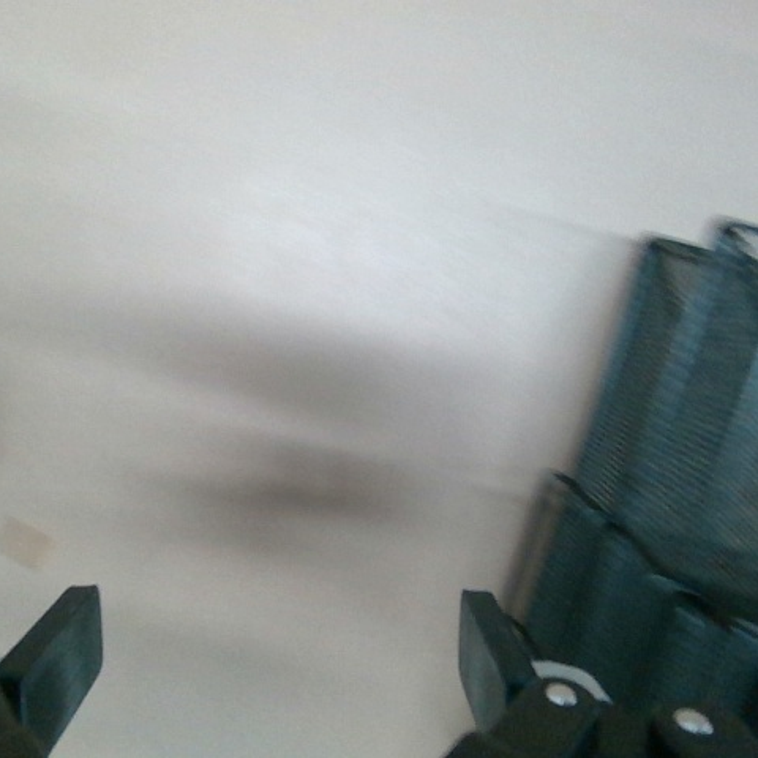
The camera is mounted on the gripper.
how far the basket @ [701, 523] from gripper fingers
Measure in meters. 0.152
